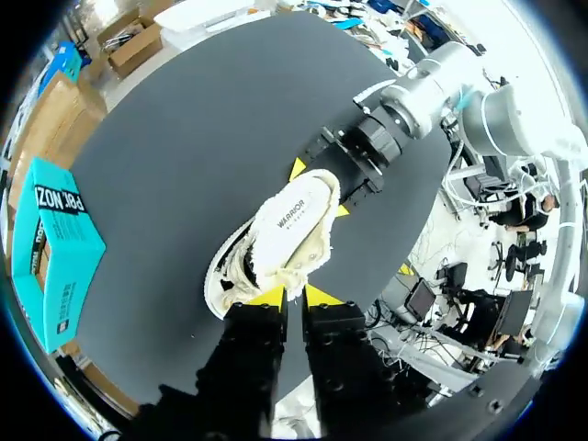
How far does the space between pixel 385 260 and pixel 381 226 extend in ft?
0.223

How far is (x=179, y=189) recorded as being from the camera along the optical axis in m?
0.268

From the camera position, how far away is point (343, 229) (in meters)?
0.327

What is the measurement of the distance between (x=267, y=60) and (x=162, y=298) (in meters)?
0.507

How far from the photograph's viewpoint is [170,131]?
26.7 cm

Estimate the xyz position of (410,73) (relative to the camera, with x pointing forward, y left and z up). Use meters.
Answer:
(0.196, -0.173, 0.215)

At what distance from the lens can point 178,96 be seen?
0.271 metres

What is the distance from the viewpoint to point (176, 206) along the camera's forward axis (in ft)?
0.870

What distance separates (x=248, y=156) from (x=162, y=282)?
0.254 meters

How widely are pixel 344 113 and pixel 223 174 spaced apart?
0.857ft

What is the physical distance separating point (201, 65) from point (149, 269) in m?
0.413

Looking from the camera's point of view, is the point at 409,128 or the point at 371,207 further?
the point at 371,207

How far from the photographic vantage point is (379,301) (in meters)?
1.053

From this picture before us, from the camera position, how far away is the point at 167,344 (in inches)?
9.29

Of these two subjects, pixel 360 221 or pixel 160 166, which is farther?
pixel 360 221

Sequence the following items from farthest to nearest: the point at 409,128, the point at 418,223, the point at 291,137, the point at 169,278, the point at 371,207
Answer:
the point at 418,223 > the point at 371,207 > the point at 291,137 > the point at 169,278 > the point at 409,128

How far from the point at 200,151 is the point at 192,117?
75 millimetres

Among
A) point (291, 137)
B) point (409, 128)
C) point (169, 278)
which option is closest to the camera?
point (409, 128)

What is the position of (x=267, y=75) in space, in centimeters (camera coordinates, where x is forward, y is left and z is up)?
(31.5, 5.6, 28.3)

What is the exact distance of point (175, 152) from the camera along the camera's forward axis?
0.268 metres

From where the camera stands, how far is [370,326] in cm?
99.1

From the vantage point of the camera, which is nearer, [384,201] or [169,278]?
[169,278]

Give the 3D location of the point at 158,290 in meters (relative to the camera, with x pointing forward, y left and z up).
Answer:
(0.245, 0.228, -0.124)
